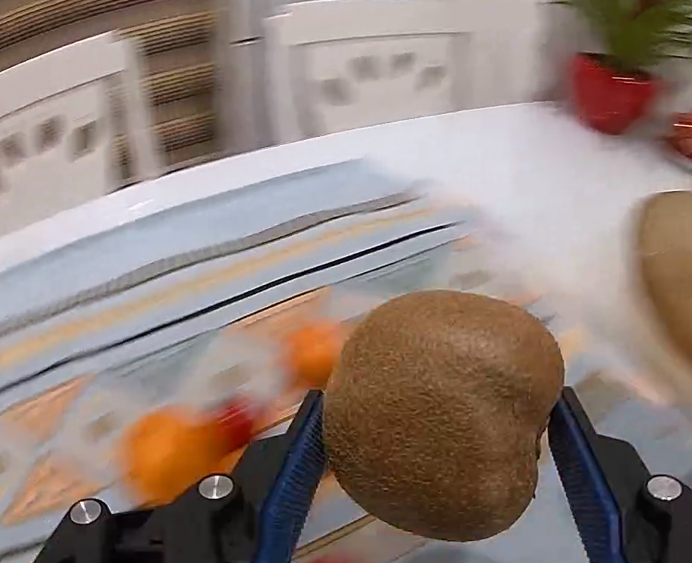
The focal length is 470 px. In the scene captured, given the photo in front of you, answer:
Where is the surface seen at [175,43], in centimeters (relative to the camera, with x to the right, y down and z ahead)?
(-66.3, -85.2, 147.6)

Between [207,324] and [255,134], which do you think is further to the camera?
[255,134]

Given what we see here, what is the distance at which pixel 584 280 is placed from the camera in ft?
1.26

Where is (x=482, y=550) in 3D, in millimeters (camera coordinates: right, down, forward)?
(67, 146, 214)

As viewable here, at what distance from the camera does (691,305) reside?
34.0cm

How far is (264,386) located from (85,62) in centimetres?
55.1

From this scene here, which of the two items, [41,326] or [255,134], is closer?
[41,326]

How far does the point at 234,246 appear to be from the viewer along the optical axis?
0.41 m

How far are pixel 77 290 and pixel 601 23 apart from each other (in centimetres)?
76.4

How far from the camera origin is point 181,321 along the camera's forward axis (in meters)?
0.34

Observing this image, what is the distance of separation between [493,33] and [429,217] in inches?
22.03

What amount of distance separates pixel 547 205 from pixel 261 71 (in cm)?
86.0

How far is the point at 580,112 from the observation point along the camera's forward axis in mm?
669

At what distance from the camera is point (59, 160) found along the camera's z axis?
1.898ft

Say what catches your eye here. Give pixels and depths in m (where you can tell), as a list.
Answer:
- brown fuzzy kiwi (441, 414): 0.090 m
- patterned tablecloth (23, 372)

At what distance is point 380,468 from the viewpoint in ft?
0.30

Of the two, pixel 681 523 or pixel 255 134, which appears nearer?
pixel 681 523

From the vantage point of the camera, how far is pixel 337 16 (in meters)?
0.62
